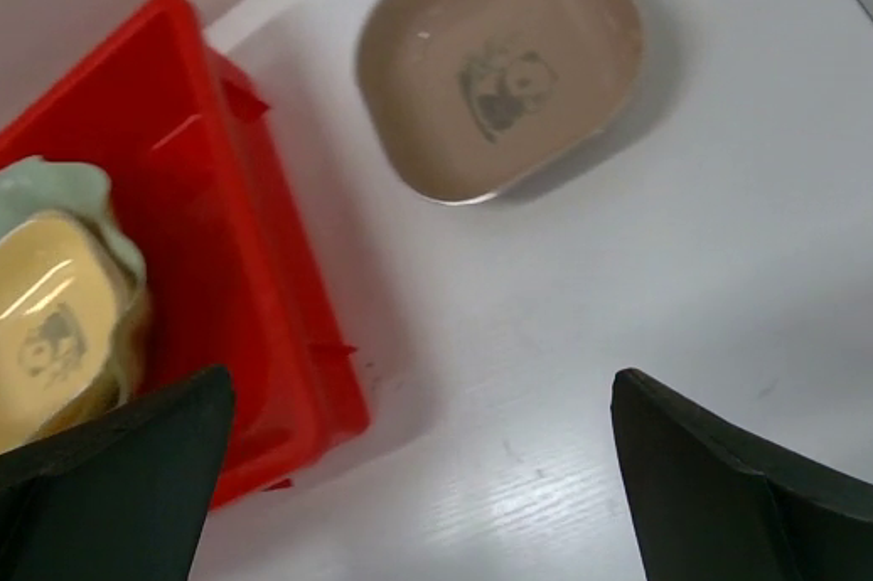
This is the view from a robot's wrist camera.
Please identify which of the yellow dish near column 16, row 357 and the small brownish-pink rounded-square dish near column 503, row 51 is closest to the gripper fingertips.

The small brownish-pink rounded-square dish

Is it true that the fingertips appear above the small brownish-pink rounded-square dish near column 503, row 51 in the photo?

No

